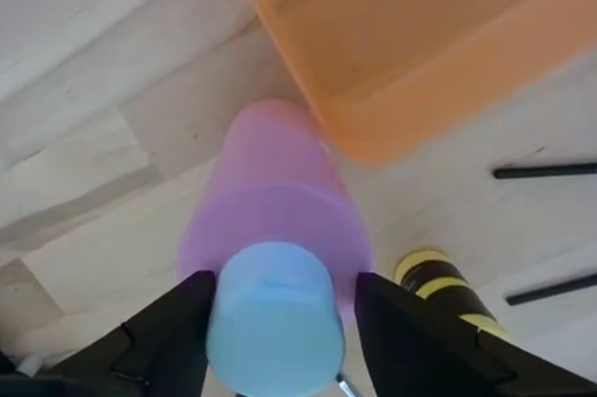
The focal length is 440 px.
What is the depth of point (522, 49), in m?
0.206
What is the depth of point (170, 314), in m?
0.079
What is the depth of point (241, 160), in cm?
13.0
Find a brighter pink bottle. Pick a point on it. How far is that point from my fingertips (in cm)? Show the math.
Where the fingertips would meet: pixel (283, 291), depth ≈ 11.0 cm
Brighter pink bottle: pixel (275, 236), depth ≈ 10.3 cm
Forward = object depth - fingertip depth = 10.3 - 11.0 = -0.7 cm
Right of the fingertips ≈ -0.2 cm
Down from the fingertips ≈ -1.4 cm
Total distance = √(forward² + right² + down²) = √((-0.7)² + (-0.2)² + (-1.4)²) = 1.6 cm
